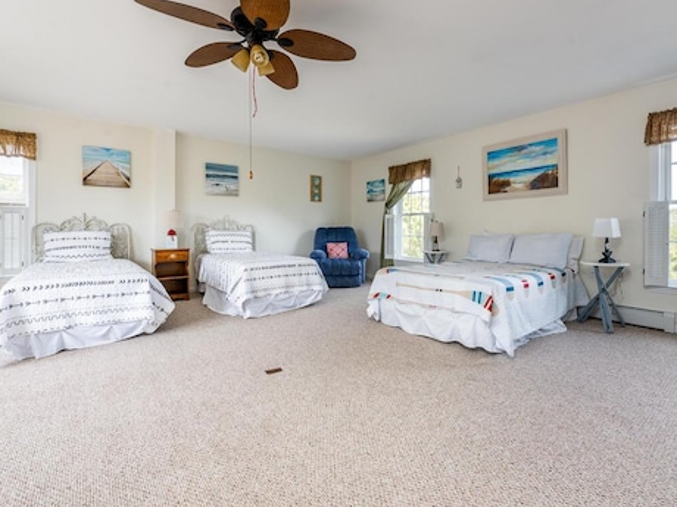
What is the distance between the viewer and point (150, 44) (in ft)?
9.52

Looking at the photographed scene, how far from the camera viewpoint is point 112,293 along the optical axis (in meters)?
3.37

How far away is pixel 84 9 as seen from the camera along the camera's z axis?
2466 mm

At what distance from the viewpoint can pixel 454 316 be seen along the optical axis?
313 cm

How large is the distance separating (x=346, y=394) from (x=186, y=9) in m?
2.35

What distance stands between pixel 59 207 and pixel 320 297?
352 cm

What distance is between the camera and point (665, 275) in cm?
334

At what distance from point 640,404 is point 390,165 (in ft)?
17.0

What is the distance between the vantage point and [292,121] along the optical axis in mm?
4820

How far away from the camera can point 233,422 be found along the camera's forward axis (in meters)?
1.96

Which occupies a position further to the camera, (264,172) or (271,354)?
(264,172)

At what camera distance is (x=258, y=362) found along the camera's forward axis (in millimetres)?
2835

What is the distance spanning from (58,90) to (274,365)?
373cm

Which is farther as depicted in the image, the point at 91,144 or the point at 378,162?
the point at 378,162

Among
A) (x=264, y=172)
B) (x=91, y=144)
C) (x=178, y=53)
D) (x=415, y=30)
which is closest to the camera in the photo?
(x=415, y=30)

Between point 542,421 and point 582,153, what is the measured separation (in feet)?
11.0

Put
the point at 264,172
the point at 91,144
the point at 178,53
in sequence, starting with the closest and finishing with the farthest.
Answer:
the point at 178,53 → the point at 91,144 → the point at 264,172

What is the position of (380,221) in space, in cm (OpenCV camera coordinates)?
(82, -62, 672)

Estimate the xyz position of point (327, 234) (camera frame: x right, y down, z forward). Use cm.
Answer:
(-17, -36, 668)

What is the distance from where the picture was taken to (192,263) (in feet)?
19.2

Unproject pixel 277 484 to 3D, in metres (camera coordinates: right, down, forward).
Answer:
(-0.24, 0.93, 1.49)

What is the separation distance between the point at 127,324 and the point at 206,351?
91 centimetres

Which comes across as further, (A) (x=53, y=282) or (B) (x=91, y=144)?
(B) (x=91, y=144)
